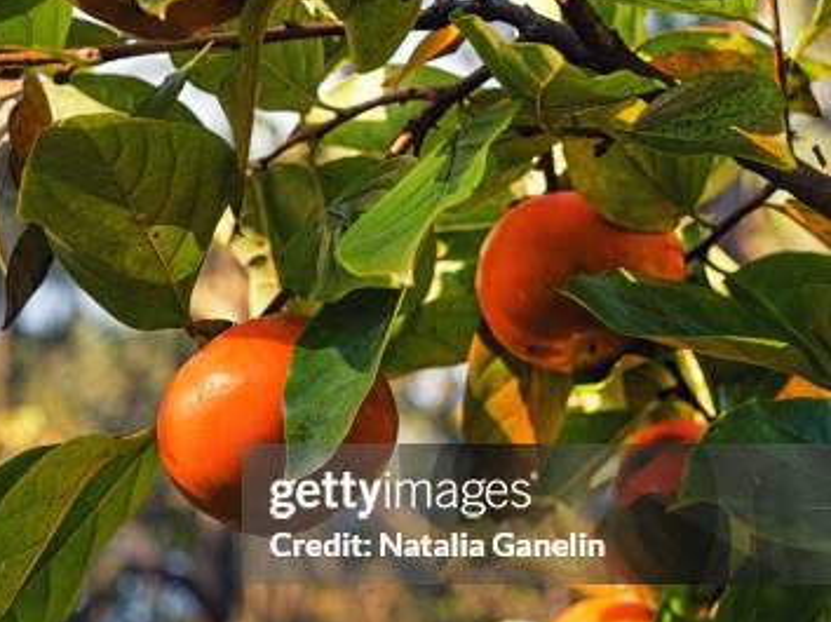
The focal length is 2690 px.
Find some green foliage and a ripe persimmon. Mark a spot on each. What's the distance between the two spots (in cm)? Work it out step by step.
Green foliage: at (29, 552), depth ≈ 83.2 cm
Ripe persimmon: at (247, 414), depth ≈ 76.9 cm
Gap across the image ≈ 8.4 cm
Depth gap = 83.2 − 76.9 = 6.3 cm
Straight-line distance = √(gap across the image² + depth gap²) = √(8.4² + 6.3²) = 10.5 cm
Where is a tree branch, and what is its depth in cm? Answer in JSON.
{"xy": [346, 116], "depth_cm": 85.7}
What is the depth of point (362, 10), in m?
0.787
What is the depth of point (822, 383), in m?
0.798
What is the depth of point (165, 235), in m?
0.812
